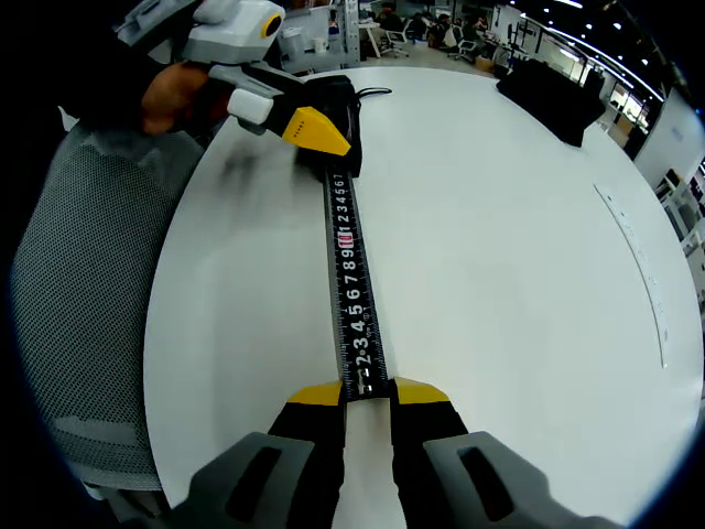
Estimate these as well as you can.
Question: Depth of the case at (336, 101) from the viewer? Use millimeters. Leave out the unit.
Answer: 147

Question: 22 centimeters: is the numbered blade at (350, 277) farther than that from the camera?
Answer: No.

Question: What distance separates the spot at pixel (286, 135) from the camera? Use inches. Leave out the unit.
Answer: 5.6

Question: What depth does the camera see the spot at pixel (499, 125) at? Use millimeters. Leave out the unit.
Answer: 256

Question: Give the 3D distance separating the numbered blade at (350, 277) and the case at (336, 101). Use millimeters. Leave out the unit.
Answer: 137

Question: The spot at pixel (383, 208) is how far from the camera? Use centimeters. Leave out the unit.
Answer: 18.2

